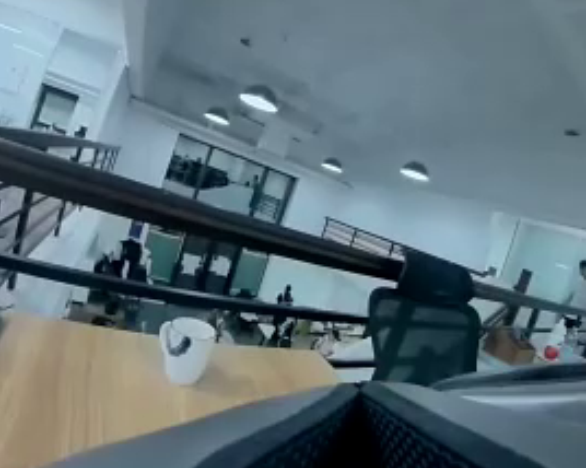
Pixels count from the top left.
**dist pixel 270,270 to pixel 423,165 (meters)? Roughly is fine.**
3.6

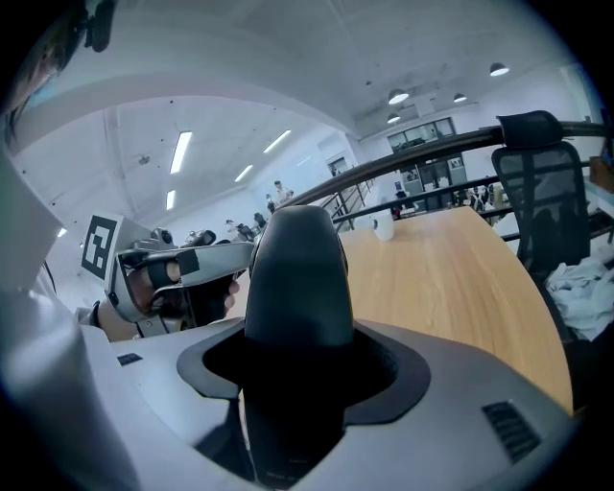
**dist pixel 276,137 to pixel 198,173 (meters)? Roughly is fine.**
2.8

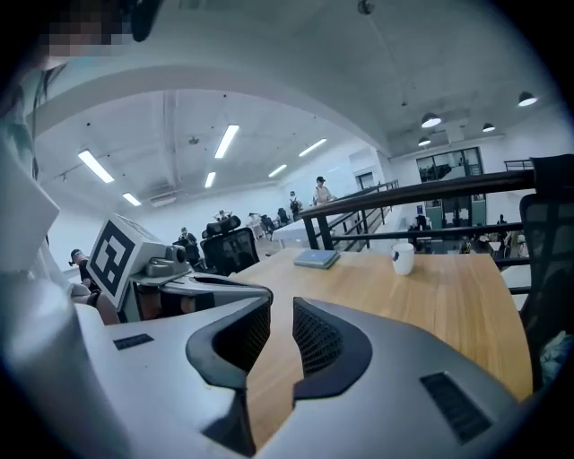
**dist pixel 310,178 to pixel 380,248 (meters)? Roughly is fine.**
4.0

